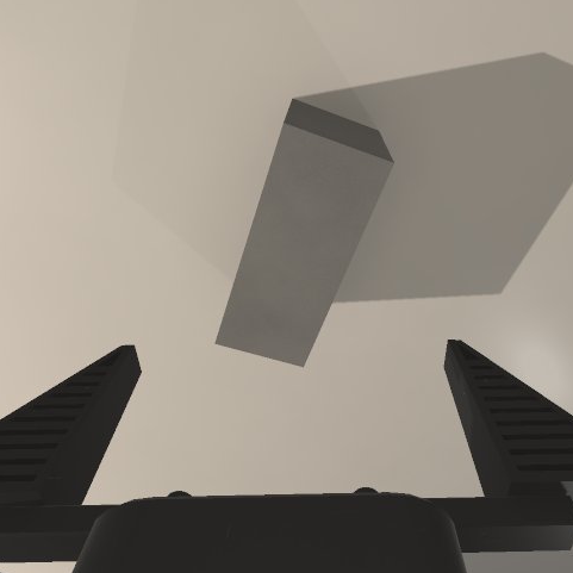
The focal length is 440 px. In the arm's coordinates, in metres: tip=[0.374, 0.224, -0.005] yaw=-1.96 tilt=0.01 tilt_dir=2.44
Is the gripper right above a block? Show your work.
Block: at (304, 232)
Where the gripper would land: (300, 265)
Gap right in the picture ≈ 0.002 m
Gap up in the picture ≈ 0.015 m
Picture right, in the arm's axes = (cos(yaw), sin(yaw)) = (cos(-1.96), sin(-1.96)) = (-0.379, -0.925)
Picture up, in the arm's axes = (-sin(yaw), cos(yaw)) = (0.925, -0.379)
Move = gap right * picture right + gap up * picture up = 0.002 * (-0.379, -0.925) + 0.015 * (0.925, -0.379) = (0.013, -0.008) m
Target = tip + move = (0.374, 0.224) + (0.013, -0.008) = (0.387, 0.216) m
Distance to move = sqrt(0.013^2 + (-0.008)^2) = 0.015 m
Lined up (within 0.02 m)? 0.015 < 0.02, so yes
